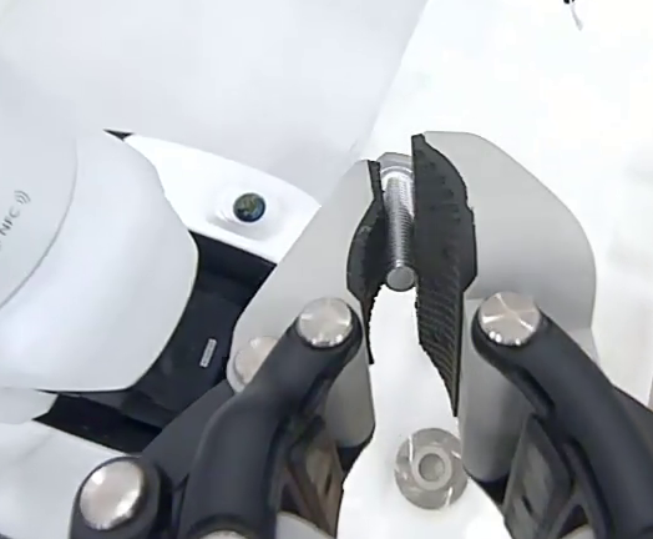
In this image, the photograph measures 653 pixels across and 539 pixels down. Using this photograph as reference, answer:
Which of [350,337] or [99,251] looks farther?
[99,251]

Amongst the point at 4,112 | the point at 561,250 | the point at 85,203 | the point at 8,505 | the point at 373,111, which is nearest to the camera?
the point at 561,250

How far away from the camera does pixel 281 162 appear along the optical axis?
1.317m

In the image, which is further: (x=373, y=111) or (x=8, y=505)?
(x=373, y=111)

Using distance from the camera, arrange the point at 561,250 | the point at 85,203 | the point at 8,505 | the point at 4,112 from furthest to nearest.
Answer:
the point at 8,505 → the point at 85,203 → the point at 4,112 → the point at 561,250

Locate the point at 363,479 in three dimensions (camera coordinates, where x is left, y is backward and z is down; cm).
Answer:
(-2.6, -47.8, 15.7)

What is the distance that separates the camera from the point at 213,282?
39.70 inches

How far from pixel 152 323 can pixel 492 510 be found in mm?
318

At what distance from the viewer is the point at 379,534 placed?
46.4 cm

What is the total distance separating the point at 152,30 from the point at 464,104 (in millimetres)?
1221

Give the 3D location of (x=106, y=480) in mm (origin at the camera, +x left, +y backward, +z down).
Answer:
(25, -81, 24)

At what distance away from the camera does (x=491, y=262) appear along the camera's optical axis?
0.314ft

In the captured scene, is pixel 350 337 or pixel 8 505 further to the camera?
pixel 8 505

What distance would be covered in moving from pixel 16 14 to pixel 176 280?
143.5 cm

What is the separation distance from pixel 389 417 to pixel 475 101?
29.4 centimetres

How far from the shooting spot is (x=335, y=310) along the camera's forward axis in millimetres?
92

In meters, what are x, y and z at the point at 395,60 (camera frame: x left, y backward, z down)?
(-0.137, -1.329, -0.469)

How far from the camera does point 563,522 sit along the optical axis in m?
0.074

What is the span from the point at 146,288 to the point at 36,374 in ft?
0.307

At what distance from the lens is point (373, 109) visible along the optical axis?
1299mm

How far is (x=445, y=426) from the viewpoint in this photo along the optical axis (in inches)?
18.69

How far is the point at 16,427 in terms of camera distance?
2.984 feet

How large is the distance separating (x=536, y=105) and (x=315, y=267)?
499 millimetres
